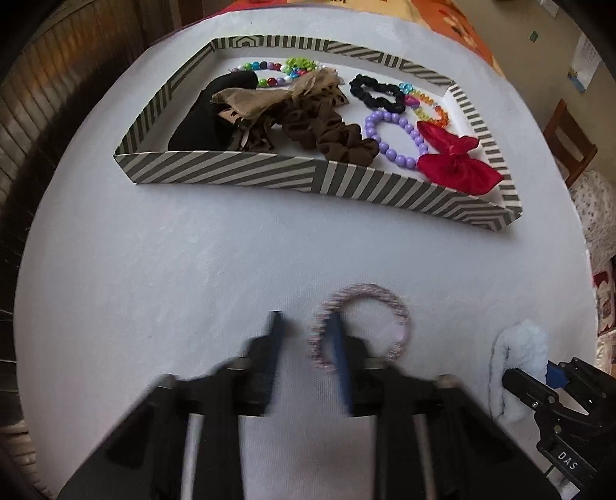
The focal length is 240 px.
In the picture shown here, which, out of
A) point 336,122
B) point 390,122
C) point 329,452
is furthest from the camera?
point 390,122

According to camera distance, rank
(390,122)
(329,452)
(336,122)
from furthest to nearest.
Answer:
(390,122) → (336,122) → (329,452)

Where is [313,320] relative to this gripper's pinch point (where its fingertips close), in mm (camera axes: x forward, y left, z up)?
(1, -4, -1)

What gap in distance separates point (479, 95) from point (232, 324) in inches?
18.89

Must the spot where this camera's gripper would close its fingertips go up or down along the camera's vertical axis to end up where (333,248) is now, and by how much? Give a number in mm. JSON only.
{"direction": "up", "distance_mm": 40}

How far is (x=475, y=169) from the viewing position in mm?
159

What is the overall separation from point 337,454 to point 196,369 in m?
0.10

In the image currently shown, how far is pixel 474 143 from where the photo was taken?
0.18 meters

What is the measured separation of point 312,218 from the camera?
0.15 m

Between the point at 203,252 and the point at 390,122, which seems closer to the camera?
the point at 203,252

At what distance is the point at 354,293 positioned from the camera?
0.14m

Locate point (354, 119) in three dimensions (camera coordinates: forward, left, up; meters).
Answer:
(0.191, -0.043, 0.129)

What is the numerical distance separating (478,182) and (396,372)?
0.17 m

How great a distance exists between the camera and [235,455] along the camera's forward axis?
4.2cm

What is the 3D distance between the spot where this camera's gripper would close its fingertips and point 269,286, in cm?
2.9

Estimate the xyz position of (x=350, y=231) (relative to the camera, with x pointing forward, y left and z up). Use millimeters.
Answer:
(152, -28, 17)

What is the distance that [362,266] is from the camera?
0.477 ft

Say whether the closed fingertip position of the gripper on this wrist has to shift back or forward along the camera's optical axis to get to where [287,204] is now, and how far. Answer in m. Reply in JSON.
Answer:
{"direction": "forward", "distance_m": 0.023}

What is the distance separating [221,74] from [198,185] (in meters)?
0.17

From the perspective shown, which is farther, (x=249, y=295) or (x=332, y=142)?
(x=332, y=142)

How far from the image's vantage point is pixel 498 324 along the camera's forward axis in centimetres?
14.3

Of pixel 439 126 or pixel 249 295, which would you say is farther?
pixel 439 126

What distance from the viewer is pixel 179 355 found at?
0.12 metres

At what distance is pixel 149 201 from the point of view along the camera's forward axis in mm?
143

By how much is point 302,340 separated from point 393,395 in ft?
0.23

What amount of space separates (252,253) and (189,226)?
48 millimetres

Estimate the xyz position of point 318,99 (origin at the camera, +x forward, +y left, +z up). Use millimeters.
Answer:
(174, -10, 139)
